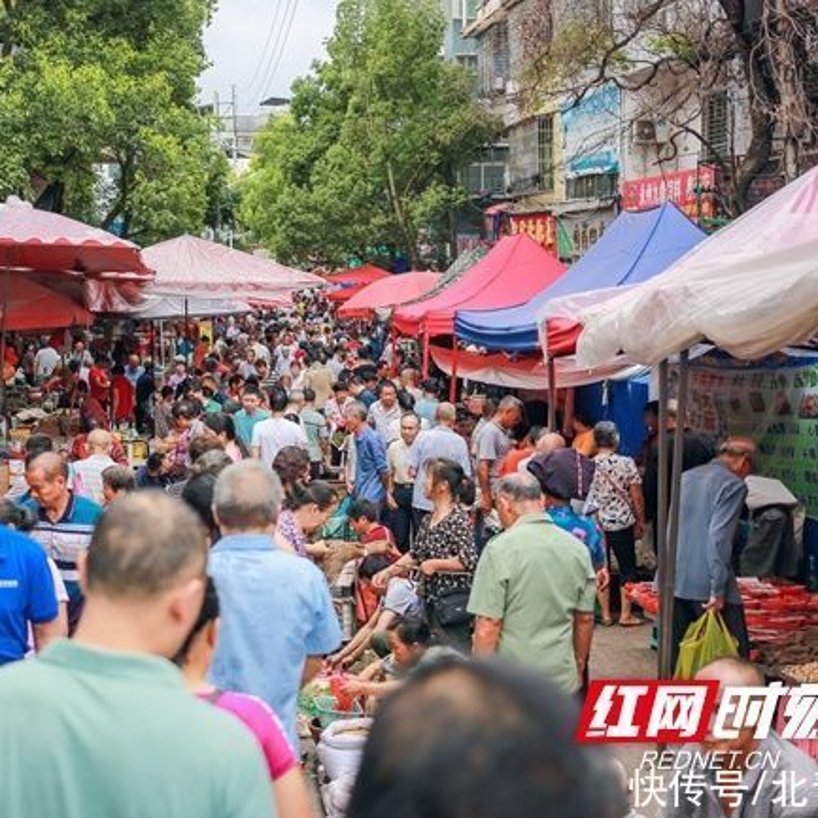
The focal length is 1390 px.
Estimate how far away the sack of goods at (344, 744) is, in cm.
676.2
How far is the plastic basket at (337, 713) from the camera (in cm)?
780.9
